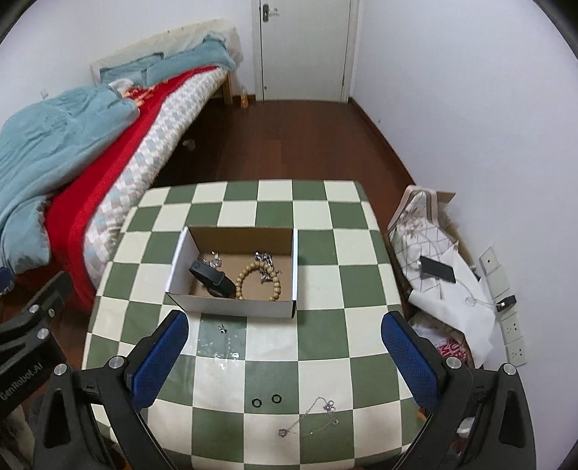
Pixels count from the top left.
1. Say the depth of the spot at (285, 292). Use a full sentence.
In camera coordinates, the spot at (285, 292) has a depth of 0.356 metres.
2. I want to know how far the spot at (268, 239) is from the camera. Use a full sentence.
The range from the camera to the spot at (268, 239) is 0.370 metres.
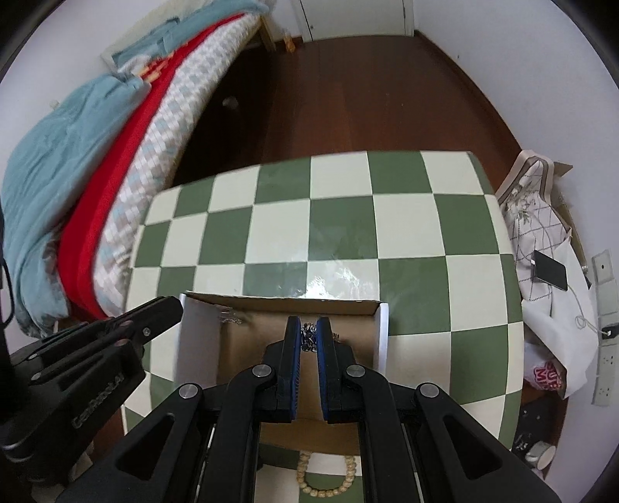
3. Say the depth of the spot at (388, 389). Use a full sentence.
In camera coordinates, the spot at (388, 389) has a depth of 0.065 metres.
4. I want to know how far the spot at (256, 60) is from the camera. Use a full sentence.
The range from the camera to the spot at (256, 60) is 1.347 metres.
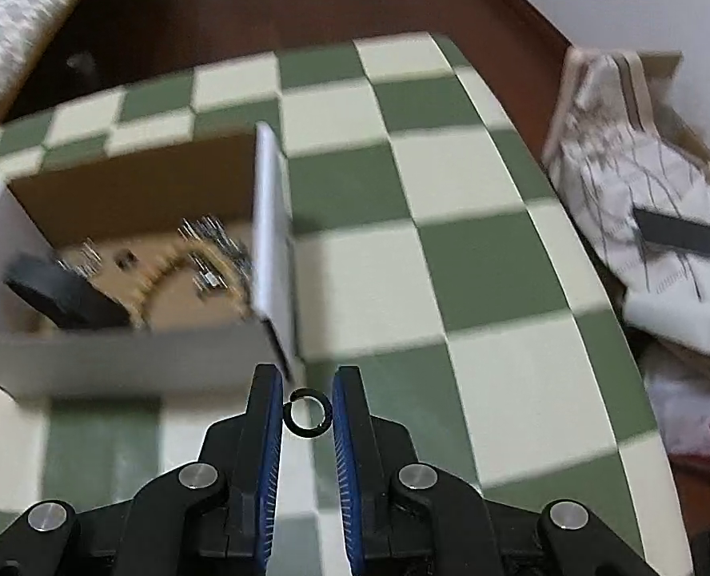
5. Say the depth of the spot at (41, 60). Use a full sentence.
In camera coordinates, the spot at (41, 60) has a depth of 1.378 metres.
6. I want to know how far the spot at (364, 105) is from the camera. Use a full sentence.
The range from the camera to the spot at (364, 105) is 0.362 metres.
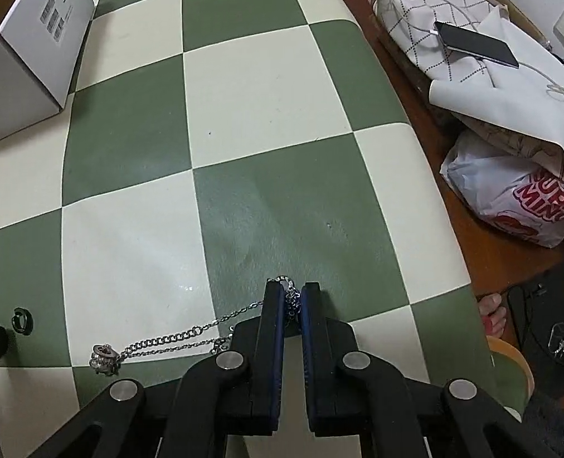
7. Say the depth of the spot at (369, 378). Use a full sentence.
In camera coordinates, the spot at (369, 378) has a depth of 0.066 metres.
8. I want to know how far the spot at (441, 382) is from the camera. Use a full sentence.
The range from the camera to the spot at (441, 382) is 0.114 metres.
